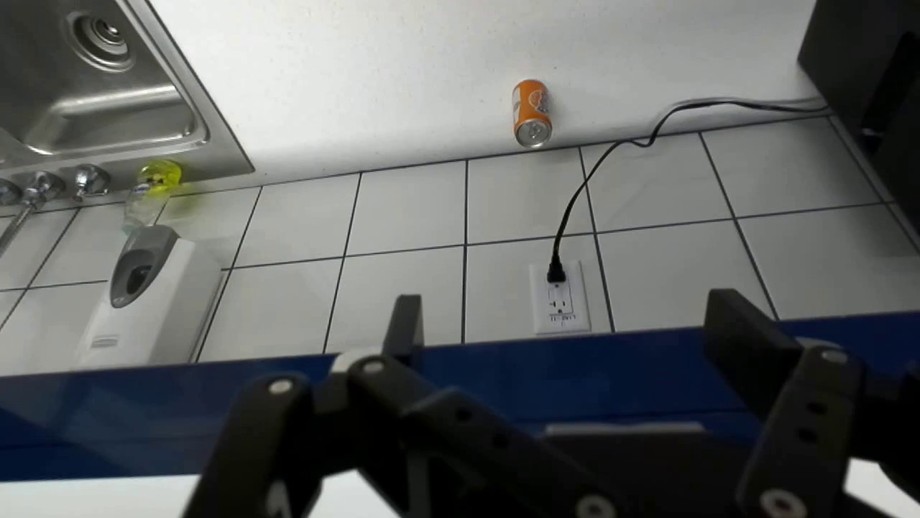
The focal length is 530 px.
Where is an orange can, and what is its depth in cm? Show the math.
Location: (528, 96)
Edge pixels: (530, 79), (533, 147)
Apparent span = √((533 − 530)² + (147 − 79)²) = 68 px
Real span ≈ 10.6 cm
Depth = focal length × real span / apparent span = 530 × 10.6 / 68 = 82.6 cm
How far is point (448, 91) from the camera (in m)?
0.839
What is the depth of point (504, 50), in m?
0.780
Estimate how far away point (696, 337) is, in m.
0.309
